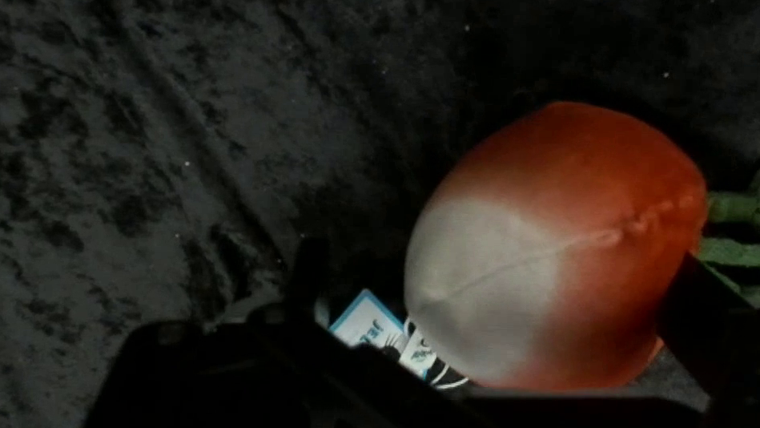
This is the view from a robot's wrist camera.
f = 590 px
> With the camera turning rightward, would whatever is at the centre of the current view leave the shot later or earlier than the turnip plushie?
earlier
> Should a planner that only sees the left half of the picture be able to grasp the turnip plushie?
no
